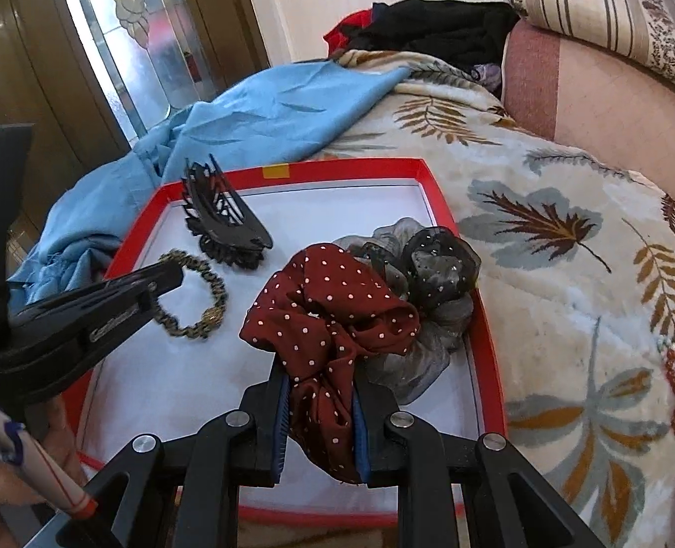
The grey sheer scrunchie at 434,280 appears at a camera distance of 5.3 inches.
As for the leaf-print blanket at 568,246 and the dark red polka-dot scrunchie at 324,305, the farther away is the leaf-print blanket.
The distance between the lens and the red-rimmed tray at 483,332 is 5.8 inches.
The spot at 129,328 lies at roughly 4.2 inches from the camera.
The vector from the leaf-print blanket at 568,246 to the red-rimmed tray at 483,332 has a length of 5.7 inches.
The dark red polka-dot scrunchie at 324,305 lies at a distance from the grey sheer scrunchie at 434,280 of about 2.3 inches.
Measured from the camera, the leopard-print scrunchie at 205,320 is 7.2 inches away.
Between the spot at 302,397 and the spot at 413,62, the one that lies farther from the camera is the spot at 413,62.
